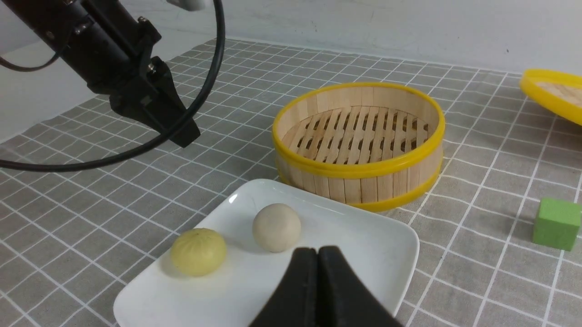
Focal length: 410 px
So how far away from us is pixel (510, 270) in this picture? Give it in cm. 40.3
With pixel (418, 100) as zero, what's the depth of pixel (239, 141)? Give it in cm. 8.7
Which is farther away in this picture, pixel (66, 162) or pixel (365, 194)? pixel (66, 162)
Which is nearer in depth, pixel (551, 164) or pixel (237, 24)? pixel (551, 164)
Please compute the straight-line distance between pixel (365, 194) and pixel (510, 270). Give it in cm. 16.3
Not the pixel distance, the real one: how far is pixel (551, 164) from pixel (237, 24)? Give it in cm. 81.1
